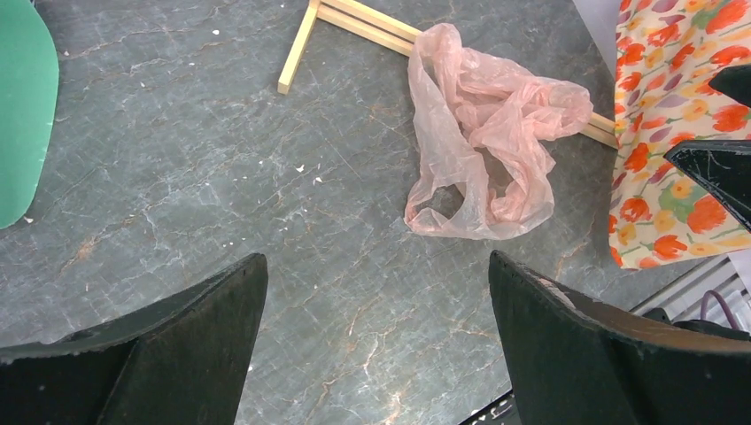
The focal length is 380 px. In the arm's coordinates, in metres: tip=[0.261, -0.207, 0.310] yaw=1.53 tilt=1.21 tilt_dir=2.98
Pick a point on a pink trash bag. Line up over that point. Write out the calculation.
Pink trash bag: pixel (533, 111)
Spot straight below the gripper: (299, 309)
Error right in the picture ≈ 0.262 m
Error up in the picture ≈ 0.236 m
Picture right, in the arm's axes = (cos(yaw), sin(yaw)) = (cos(1.53), sin(1.53)) = (0.041, 0.999)
Picture up, in the arm's axes = (-sin(yaw), cos(yaw)) = (-0.999, 0.041)
Move = error right × picture right + error up × picture up = 0.262 × (0.041, 0.999) + 0.236 × (-0.999, 0.041) = (-0.225, 0.271) m
New position = tip + move = (0.261, -0.207) + (-0.225, 0.271) = (0.036, 0.064) m
Distance to move = √((-0.225)² + 0.271²) = 0.352 m
Lined up to begin with (within 0.02 m)? 0.352 ≥ 0.02, so no
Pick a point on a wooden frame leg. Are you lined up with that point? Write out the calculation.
Wooden frame leg: pixel (298, 49)
Spot straight below the gripper: (299, 309)
Error right in the picture ≈ -0.023 m
Error up in the picture ≈ 0.312 m
Picture right, in the arm's axes = (cos(yaw), sin(yaw)) = (cos(1.53), sin(1.53)) = (0.041, 0.999)
Picture up, in the arm's axes = (-sin(yaw), cos(yaw)) = (-0.999, 0.041)
Move = error right × picture right + error up × picture up = -0.023 × (0.041, 0.999) + 0.312 × (-0.999, 0.041) = (-0.313, -0.010) m
New position = tip + move = (0.261, -0.207) + (-0.313, -0.010) = (-0.052, -0.217) m
Distance to move = √((-0.313)² + (-0.010)²) = 0.313 m
Lined up (within 0.02 m)? 0.313 ≥ 0.02, so no
